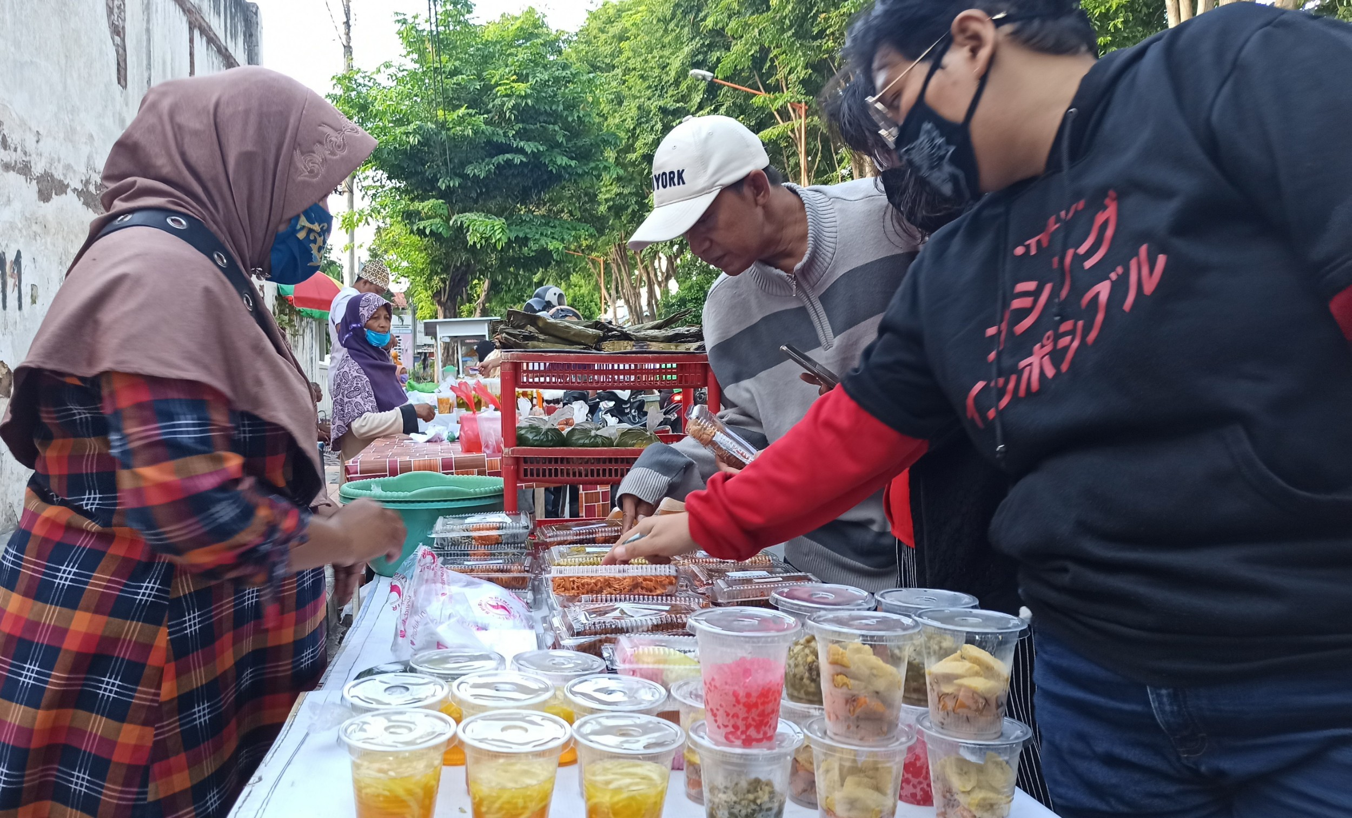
How much distance separates the camera from the plastic bag?
1) 642 millimetres
2) 1179 millimetres
Answer: 2)
Find the real distance, not the image one, between the man wearing white cap at (769,307) and the clear plastic cup at (744,671).
1) 751 millimetres
2) 1294 millimetres
Answer: 1)
How far is the man wearing white cap at (769,307) from where the picture was taken?
1) 1005 millimetres
2) 1482 millimetres
3) 2185 millimetres
4) 682 millimetres
Answer: 2)
Could you estimate how far the cup of yellow drink at (450,675) is from the camera?
1) 987 millimetres
2) 1741 millimetres
Answer: 1)
